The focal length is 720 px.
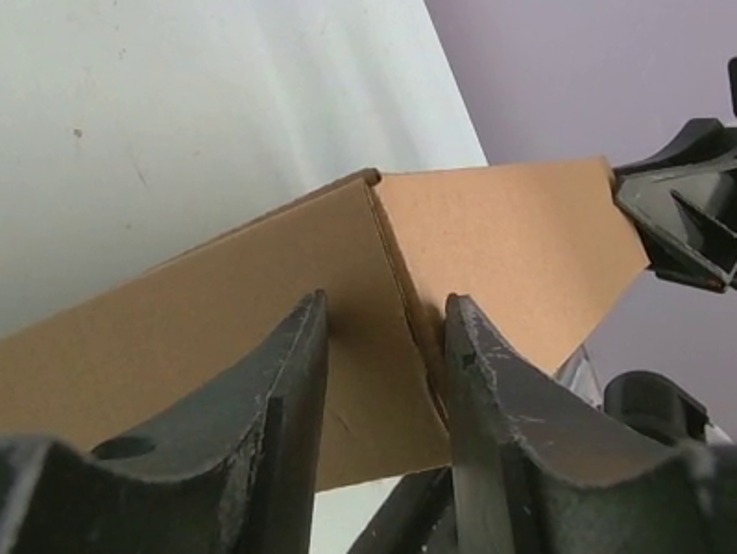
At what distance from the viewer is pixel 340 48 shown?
0.546 m

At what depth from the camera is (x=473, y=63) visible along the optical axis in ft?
2.678

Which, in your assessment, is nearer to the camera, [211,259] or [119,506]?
[119,506]

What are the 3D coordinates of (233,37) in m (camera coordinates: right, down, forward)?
(-0.082, -0.145, 0.431)

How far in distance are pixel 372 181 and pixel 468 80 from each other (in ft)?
2.351

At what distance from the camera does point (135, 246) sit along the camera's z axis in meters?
0.327

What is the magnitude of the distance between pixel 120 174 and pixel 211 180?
0.197ft

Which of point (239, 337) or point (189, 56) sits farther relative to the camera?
point (189, 56)

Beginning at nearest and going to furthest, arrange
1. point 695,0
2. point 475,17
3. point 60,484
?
point 60,484
point 695,0
point 475,17

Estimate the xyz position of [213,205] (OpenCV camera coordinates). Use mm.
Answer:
(-81, -38, 378)

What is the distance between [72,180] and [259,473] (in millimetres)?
266

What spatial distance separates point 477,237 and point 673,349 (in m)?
0.727

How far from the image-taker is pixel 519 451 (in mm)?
72

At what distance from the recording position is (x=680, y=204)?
358 millimetres

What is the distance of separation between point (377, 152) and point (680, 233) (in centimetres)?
25.4

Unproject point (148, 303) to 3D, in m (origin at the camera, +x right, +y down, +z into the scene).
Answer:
(-0.052, 0.006, 0.175)

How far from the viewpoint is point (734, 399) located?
819mm

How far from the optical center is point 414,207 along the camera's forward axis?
0.161 meters

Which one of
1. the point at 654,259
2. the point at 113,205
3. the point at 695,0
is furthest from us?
the point at 695,0

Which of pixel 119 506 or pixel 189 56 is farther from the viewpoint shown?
pixel 189 56

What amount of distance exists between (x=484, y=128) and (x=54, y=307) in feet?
2.083

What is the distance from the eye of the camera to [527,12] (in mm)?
776

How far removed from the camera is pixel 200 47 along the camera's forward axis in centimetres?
40.3
